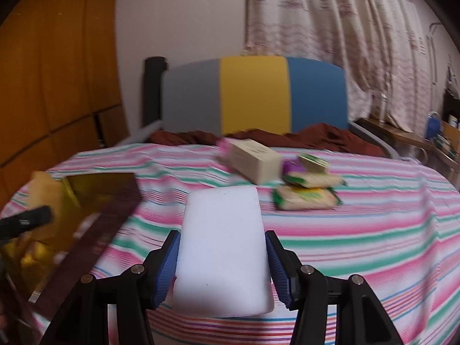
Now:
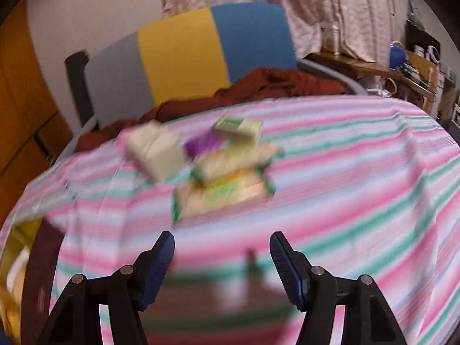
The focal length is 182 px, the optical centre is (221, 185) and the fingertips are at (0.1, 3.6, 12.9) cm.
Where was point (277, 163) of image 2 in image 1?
[339, 190]
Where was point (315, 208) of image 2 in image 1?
[362, 220]
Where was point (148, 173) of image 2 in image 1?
[244, 176]
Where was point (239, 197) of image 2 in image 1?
[320, 202]
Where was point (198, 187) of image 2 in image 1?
[295, 189]
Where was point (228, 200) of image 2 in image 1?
[313, 202]
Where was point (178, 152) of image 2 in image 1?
[277, 166]
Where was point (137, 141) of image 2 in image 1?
[245, 149]
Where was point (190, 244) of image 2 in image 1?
[290, 224]
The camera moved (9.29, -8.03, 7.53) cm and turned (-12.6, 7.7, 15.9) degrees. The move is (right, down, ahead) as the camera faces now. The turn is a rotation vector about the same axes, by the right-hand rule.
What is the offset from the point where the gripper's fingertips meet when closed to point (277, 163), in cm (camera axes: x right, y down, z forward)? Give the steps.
In image 1: (339, 190)
Lens distortion: too large to triangulate
Depth by eye ≈ 22.9 cm
Right of the camera ≈ 7.4 cm
Down from the camera ≈ -2.9 cm
From the fingertips = (right, down, depth) - fingertips = (7.4, -2.9, 22.9) - (0.1, 3.6, 12.9) = (7.3, -6.5, 10.0) cm
Between the fingers? no
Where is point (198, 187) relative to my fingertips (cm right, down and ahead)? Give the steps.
In image 1: (295, 189)
Lens distortion: too large to triangulate
Depth by eye ≈ 19.1 cm
Right of the camera = (x - centre x) * depth / focal length = (198 - 221) * 19.1 / 182 = -2.4 cm
Down from the camera = (y - centre y) * depth / focal length = (187 - 185) * 19.1 / 182 = 0.2 cm
From the fingertips = (right, down, depth) - fingertips = (-2.4, 0.2, 19.1) - (0.1, 3.6, 12.9) = (-2.5, -3.4, 6.2) cm
Between the fingers? no
